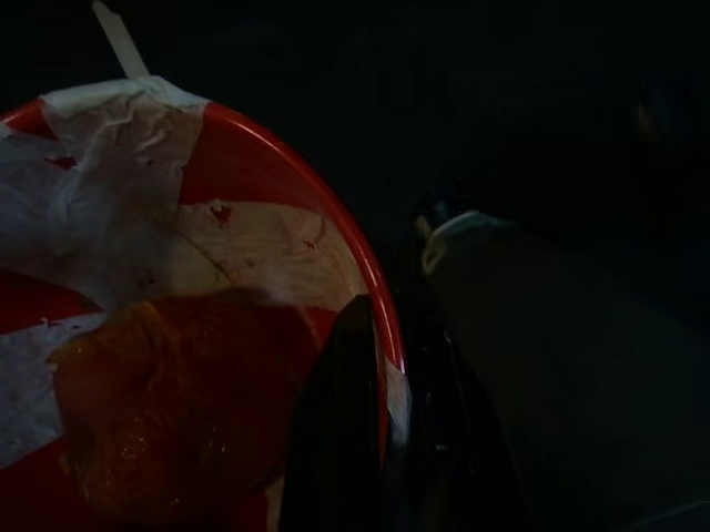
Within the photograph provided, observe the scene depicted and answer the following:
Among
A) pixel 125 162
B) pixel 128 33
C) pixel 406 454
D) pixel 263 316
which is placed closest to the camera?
pixel 406 454

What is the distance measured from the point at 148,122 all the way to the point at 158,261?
0.065 m

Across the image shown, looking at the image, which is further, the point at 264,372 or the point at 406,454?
the point at 264,372

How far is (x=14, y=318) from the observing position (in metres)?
0.134

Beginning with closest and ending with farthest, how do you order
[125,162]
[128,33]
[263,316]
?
1. [125,162]
2. [263,316]
3. [128,33]

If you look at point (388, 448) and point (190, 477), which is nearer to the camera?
point (388, 448)

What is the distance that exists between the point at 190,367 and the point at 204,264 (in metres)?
0.034

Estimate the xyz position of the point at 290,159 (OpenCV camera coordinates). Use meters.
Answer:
(-0.013, -0.019, 0.081)

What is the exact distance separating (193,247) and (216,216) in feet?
0.053

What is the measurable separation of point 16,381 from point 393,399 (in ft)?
0.415

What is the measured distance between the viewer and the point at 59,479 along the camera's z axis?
0.450 ft

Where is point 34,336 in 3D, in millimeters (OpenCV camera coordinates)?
(-100, 22, 138)

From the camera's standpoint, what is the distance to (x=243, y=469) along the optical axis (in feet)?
0.416

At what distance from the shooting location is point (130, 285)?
146 mm

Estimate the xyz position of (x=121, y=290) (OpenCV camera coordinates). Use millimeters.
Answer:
(-78, 9, 147)

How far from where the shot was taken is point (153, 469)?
118mm

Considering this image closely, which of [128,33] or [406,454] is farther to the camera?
[128,33]

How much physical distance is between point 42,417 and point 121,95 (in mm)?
109

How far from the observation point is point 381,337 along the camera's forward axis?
0.078 m

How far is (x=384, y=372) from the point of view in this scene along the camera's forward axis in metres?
0.075

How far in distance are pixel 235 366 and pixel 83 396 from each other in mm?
42

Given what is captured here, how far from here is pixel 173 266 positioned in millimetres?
144

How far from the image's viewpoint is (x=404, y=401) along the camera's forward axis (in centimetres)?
7.4
